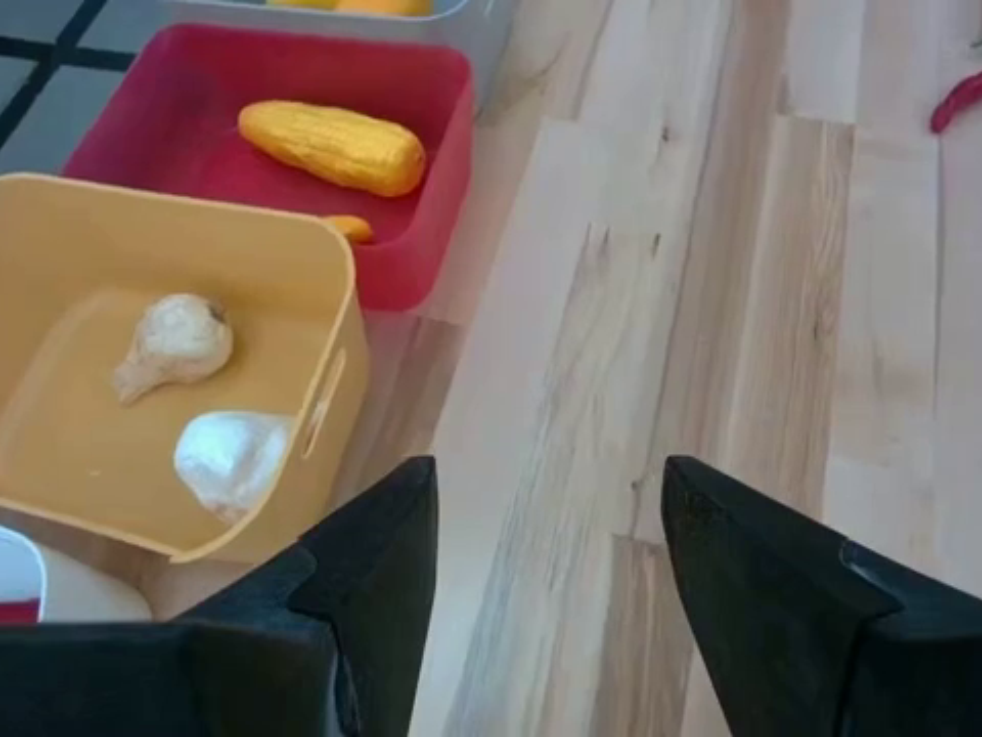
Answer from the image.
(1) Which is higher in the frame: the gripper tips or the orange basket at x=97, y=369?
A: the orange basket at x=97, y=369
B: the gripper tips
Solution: A: the orange basket at x=97, y=369
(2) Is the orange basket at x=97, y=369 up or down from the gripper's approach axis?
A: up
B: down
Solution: B: down
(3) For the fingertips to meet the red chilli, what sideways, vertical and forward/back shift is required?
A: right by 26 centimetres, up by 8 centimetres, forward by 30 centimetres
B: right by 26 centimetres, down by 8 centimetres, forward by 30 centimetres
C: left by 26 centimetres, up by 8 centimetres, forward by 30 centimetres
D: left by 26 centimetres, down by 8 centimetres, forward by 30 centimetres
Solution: A: right by 26 centimetres, up by 8 centimetres, forward by 30 centimetres
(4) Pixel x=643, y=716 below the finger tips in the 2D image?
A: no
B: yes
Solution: B: yes
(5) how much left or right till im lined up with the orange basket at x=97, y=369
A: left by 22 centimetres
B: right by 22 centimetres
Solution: A: left by 22 centimetres
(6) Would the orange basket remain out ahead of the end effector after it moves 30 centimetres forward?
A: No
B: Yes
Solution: A: No
